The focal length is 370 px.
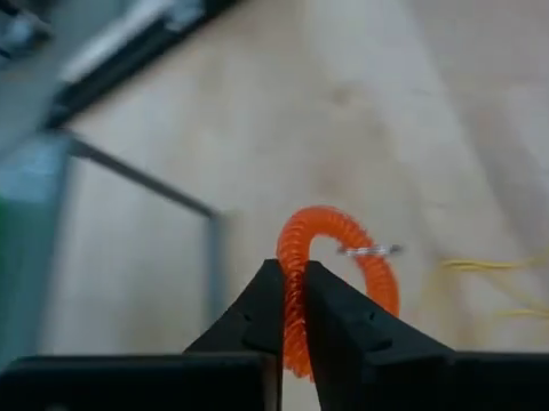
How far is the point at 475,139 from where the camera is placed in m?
0.250

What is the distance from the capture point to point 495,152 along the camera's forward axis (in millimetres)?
240

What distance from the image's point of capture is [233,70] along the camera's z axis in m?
0.420

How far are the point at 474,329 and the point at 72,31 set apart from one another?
392.2cm

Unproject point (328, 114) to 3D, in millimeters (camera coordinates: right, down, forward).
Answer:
(46, -78, 323)

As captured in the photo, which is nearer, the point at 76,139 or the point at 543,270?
the point at 543,270

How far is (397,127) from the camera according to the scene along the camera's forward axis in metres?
0.284

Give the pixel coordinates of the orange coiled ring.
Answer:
(294, 246)

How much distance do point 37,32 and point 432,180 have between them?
4.325m

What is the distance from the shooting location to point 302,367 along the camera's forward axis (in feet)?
0.310

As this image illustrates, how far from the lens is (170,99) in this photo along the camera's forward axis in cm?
46.3

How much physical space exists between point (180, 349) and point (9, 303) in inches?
6.21

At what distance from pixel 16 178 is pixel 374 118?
0.259 meters

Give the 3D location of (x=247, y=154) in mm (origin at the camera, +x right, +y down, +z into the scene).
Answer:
(-26, -49, 356)

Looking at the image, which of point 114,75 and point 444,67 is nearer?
point 444,67

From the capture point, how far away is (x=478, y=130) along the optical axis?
9.89 inches

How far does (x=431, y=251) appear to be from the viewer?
236 millimetres

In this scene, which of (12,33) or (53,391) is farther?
(12,33)
